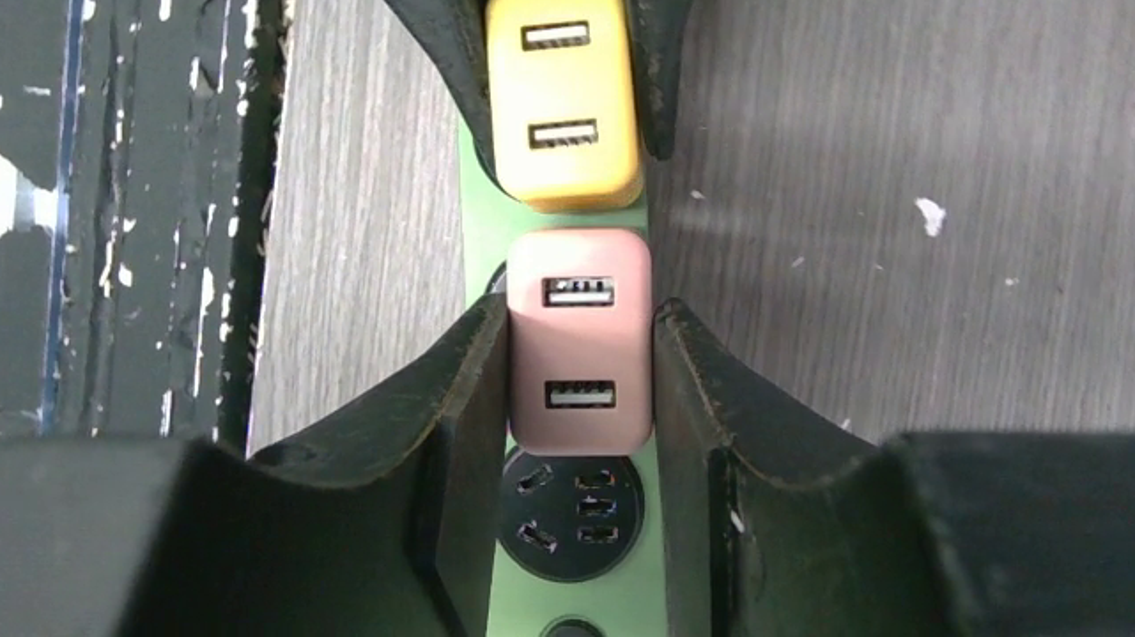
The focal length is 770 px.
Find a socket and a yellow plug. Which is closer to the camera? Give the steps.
Socket: pixel (569, 496), depth: about 17.1 cm
Yellow plug: pixel (558, 34), depth: about 13.8 cm
Depths: 13.8 < 17.1
Closer: yellow plug
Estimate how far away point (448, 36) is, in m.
0.134
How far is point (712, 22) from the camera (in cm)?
21.2
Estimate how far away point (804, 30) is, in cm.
20.9
